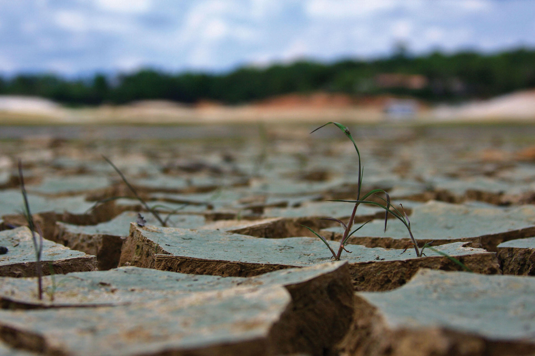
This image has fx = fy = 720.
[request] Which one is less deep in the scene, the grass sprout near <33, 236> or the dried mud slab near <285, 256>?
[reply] grass sprout
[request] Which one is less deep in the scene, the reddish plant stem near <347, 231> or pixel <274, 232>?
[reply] reddish plant stem near <347, 231>
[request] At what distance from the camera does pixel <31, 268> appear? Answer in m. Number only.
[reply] 0.568
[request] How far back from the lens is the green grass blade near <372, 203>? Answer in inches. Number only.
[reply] 21.3
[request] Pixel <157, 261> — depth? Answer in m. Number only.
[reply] 0.566
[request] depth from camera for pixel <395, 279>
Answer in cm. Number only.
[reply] 53.8
